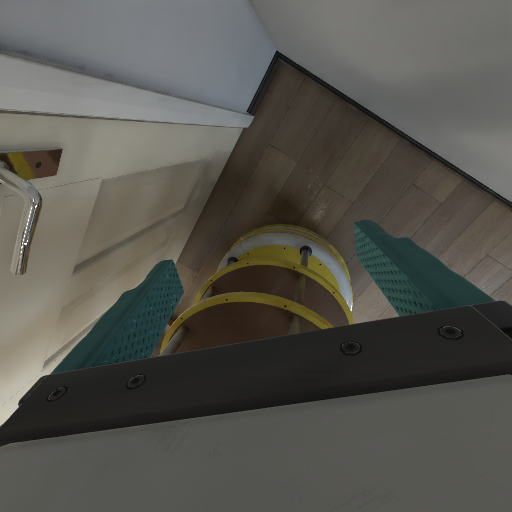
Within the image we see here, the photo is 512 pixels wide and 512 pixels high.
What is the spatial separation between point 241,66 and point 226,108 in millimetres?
114

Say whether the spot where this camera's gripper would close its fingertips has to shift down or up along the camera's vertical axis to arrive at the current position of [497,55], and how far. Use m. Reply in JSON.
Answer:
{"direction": "up", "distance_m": 0.191}

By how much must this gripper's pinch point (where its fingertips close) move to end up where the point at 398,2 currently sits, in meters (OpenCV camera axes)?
(0.137, -0.255, 0.115)

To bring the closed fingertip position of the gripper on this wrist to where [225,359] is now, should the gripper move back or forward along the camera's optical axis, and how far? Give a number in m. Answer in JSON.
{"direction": "back", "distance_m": 0.114}

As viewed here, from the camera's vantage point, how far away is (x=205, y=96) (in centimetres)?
71.5

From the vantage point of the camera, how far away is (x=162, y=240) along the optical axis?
1083 millimetres

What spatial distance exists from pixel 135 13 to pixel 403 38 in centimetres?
33.8

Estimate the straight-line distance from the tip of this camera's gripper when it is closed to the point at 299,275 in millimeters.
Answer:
760

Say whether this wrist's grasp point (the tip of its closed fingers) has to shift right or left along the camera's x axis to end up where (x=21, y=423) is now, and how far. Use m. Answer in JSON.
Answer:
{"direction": "left", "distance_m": 0.057}

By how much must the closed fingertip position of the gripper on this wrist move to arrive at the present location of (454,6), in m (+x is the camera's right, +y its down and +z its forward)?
(0.163, -0.213, 0.069)

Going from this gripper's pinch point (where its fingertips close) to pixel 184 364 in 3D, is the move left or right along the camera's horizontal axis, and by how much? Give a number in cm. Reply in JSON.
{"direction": "left", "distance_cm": 2.2}

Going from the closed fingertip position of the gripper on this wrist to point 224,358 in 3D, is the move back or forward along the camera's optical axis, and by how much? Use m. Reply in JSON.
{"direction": "back", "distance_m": 0.114}

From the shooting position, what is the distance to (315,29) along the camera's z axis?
21.48 inches

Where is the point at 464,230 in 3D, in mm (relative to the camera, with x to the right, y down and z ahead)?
(830, -101, 1197)

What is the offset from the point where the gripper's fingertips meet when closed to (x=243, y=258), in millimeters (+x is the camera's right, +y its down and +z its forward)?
(-56, 8, 1035)

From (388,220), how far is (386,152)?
0.885 ft

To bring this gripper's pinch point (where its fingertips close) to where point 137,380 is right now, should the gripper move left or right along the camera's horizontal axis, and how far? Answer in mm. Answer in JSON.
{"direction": "left", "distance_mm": 33}

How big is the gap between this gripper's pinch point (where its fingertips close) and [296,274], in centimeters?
75.9

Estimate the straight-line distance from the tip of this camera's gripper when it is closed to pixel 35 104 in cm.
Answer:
31.6

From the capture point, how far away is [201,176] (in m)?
1.082
